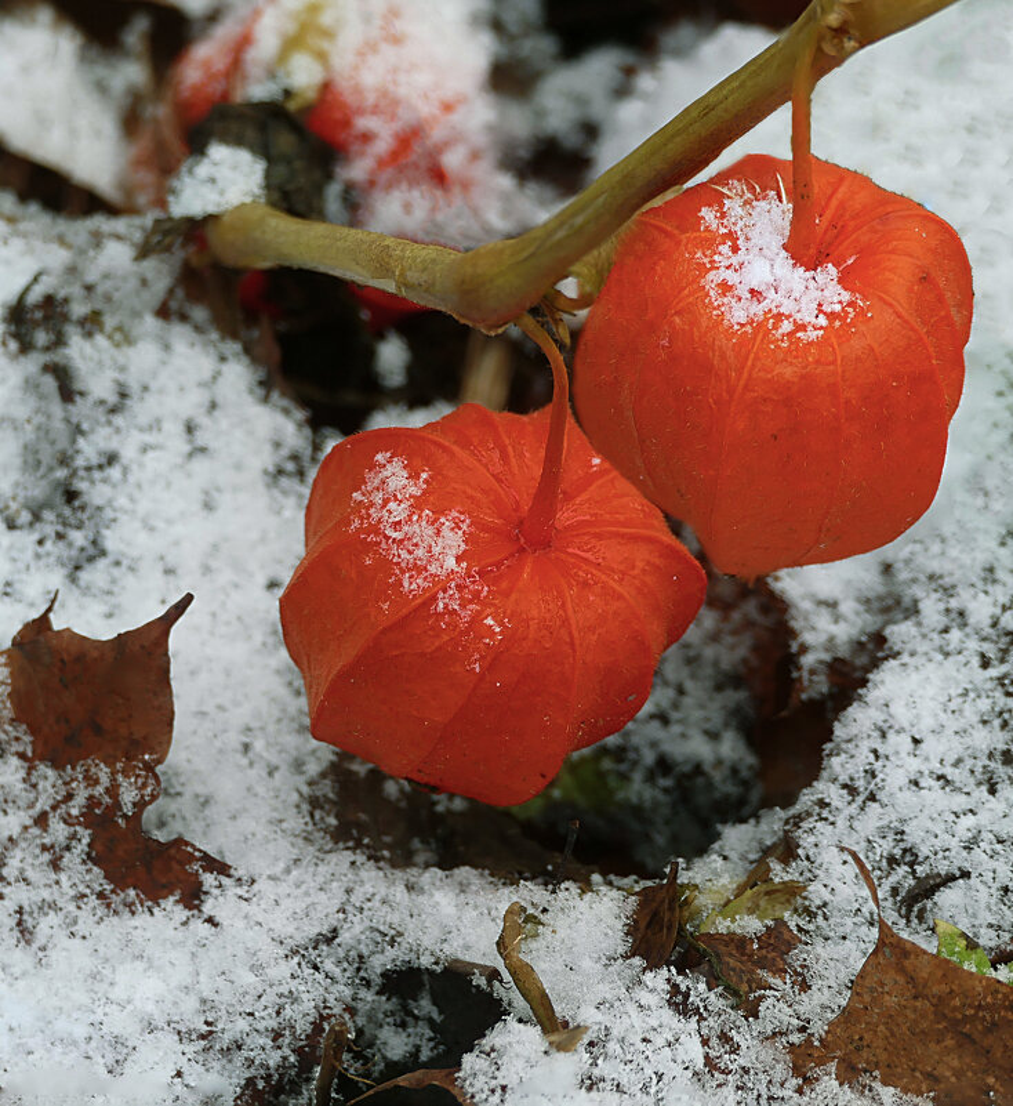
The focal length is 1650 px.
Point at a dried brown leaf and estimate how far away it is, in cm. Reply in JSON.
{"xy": [421, 1083], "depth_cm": 19.6}
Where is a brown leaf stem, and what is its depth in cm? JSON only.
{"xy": [533, 983], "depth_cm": 20.0}
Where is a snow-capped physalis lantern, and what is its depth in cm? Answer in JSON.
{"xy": [480, 601], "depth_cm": 20.7}
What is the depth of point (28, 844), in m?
0.217
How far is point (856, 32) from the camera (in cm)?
16.8
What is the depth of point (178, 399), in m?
0.263
